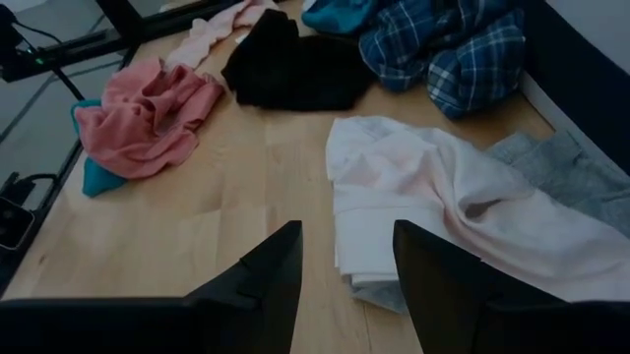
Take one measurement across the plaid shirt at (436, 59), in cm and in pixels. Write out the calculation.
Physical span ≈ 14.6 cm
Edge pixels: (363, 59), (523, 59)
Span in pixels = 523 - 363 = 160 px
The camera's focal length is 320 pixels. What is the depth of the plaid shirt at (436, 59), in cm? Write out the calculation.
Depth = focal length · physical span / span in pixels = 320 · 14.6 / 160 = 29.2 cm
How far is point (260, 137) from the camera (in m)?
0.344
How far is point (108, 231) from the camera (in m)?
0.306
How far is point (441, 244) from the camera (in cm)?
8.4
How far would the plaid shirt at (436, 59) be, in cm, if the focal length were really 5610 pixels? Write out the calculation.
Depth = focal length · physical span / span in pixels = 5610 · 14.6 / 160 = 511.9 cm
